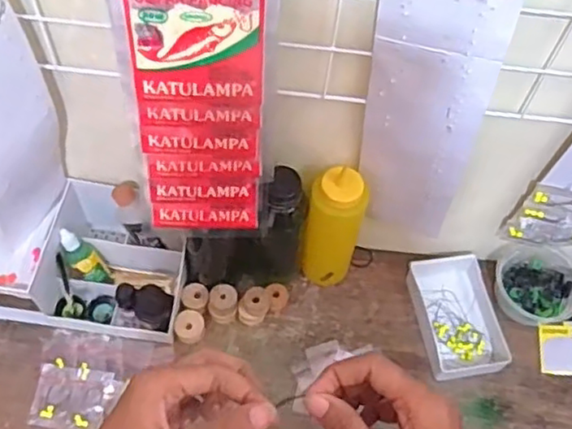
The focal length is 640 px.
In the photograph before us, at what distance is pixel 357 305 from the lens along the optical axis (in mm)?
770

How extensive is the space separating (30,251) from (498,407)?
0.546m

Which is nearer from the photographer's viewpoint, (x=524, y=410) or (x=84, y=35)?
(x=84, y=35)

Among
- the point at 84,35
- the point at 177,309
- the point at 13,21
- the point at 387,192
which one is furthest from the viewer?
the point at 177,309

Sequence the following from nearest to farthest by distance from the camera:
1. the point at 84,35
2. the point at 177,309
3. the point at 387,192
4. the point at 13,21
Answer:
the point at 13,21, the point at 84,35, the point at 387,192, the point at 177,309

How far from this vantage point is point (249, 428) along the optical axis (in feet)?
1.231

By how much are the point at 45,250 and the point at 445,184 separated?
423 mm

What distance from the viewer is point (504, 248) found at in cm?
77.4

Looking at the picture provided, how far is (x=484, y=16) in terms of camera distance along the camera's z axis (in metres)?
0.448

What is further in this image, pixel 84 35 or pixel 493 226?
pixel 493 226

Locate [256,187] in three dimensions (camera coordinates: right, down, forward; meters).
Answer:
(-0.028, -0.025, 0.595)

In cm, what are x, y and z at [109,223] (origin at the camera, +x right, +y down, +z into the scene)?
(-22.1, 1.1, 80.2)

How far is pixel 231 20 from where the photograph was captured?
459 millimetres

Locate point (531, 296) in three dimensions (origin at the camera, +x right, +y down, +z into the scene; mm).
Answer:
(286, 96, 736)

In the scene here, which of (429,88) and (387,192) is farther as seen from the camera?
(387,192)

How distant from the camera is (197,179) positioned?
583 millimetres

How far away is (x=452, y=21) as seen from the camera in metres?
0.456

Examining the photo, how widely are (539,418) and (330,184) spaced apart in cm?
35.4

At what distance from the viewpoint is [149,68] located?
1.591 ft

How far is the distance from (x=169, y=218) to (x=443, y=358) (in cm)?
34.6

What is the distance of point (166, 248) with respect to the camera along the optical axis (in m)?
0.731

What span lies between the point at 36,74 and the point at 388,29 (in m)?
0.292

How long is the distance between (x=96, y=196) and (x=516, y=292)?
1.690 feet
